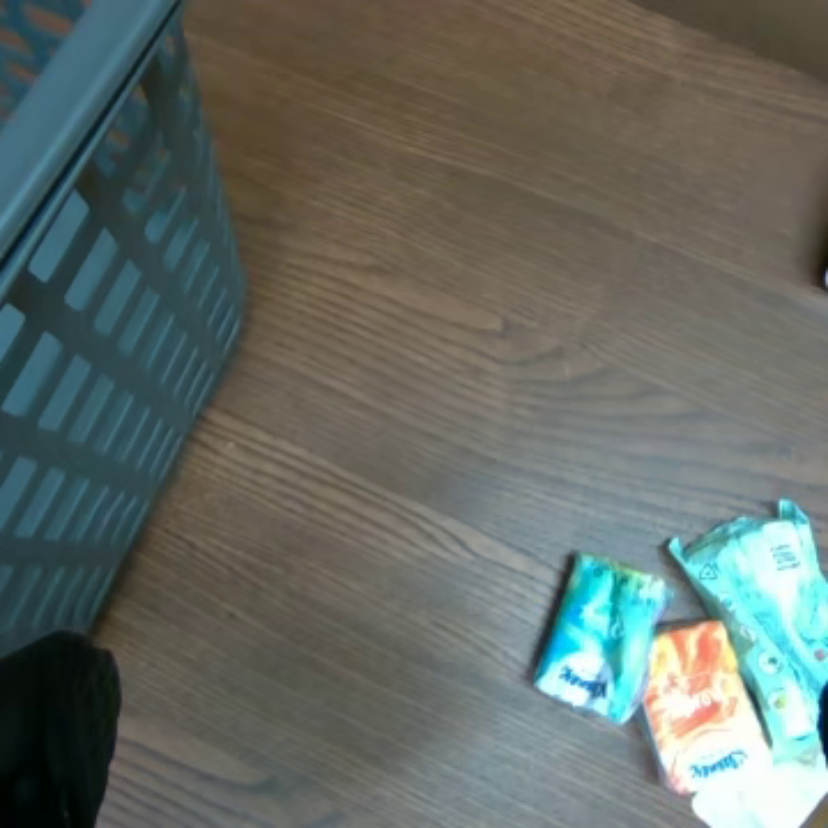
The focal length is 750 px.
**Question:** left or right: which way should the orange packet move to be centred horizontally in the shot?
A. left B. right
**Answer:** A. left

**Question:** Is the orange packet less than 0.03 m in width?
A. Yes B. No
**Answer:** B. No

